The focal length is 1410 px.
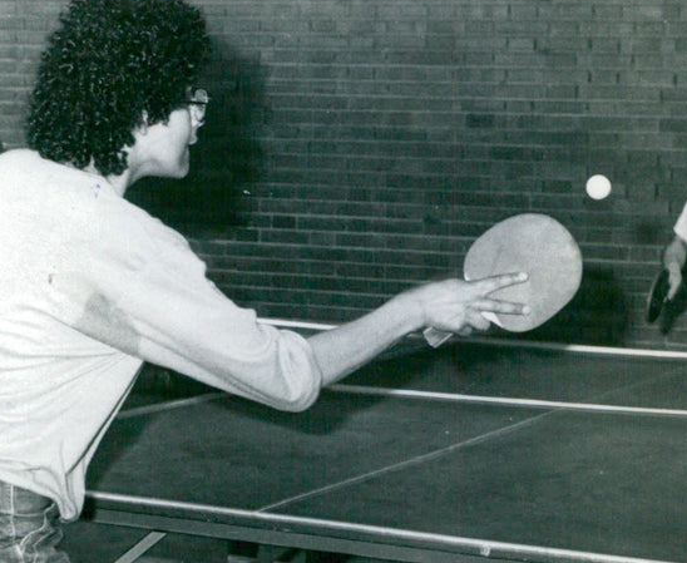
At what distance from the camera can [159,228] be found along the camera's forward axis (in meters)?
2.09

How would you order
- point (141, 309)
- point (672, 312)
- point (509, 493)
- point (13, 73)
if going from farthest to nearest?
1. point (13, 73)
2. point (672, 312)
3. point (509, 493)
4. point (141, 309)

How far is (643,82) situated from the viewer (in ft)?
23.3

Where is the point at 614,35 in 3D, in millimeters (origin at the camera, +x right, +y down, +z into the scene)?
(1363, -1234, 7108)

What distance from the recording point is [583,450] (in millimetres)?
3192

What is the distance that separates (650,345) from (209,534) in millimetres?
4903

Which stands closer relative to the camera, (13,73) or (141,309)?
(141,309)

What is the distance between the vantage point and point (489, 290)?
94.4 inches

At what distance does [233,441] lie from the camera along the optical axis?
3337 mm

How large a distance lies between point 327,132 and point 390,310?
562cm

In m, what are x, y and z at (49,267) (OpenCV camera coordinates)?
(-0.42, -0.02, 2.04)

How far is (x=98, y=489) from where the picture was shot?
282cm

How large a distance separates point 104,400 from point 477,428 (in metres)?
1.53

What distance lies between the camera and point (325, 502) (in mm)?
2698

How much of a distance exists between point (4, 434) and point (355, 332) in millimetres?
573

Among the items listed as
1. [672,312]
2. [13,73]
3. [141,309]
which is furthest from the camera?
[13,73]

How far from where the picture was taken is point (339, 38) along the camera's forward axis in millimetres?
7748

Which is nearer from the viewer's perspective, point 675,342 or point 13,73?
point 675,342

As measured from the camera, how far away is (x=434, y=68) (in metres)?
7.54

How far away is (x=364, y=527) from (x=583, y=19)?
515 cm

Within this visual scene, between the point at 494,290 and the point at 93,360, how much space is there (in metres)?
0.70

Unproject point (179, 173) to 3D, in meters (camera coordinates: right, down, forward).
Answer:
(-0.27, -0.18, 2.35)

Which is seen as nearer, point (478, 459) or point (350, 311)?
point (478, 459)
